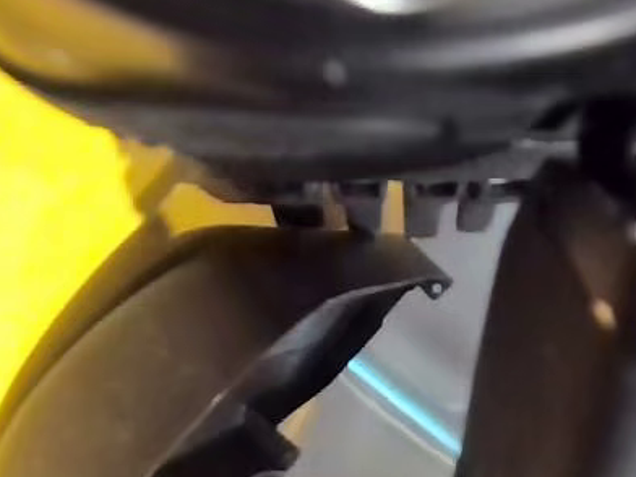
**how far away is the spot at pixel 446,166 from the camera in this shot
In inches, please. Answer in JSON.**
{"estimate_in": 2.7}

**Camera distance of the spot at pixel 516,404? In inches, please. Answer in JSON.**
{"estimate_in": 2.3}

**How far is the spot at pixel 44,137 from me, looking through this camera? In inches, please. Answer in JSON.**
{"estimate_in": 3.5}

